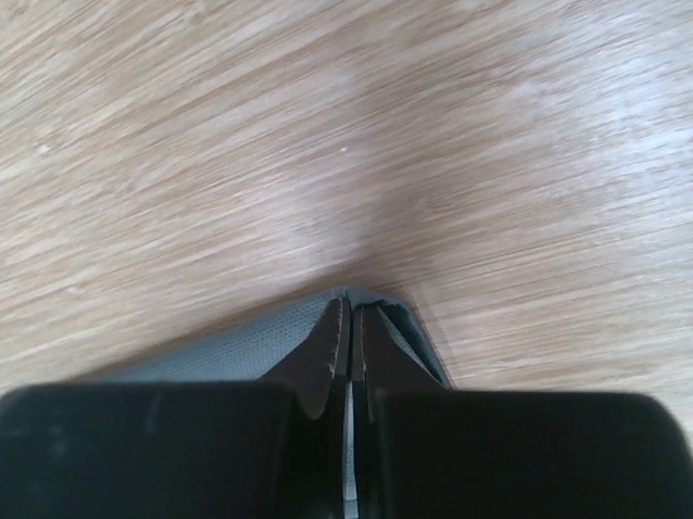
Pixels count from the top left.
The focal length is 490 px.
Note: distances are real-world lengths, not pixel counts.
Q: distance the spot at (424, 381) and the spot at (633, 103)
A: It's about 9 cm.
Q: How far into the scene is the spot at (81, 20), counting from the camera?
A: It's about 14 cm away.
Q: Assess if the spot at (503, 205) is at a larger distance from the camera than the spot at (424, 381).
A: yes
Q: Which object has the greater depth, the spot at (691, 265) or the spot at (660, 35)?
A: Farther: the spot at (691, 265)
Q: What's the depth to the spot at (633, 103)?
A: 12 cm, roughly.
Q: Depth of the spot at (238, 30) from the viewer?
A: Estimated at 13 cm.
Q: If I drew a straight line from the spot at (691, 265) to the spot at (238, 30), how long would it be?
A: About 14 cm apart.
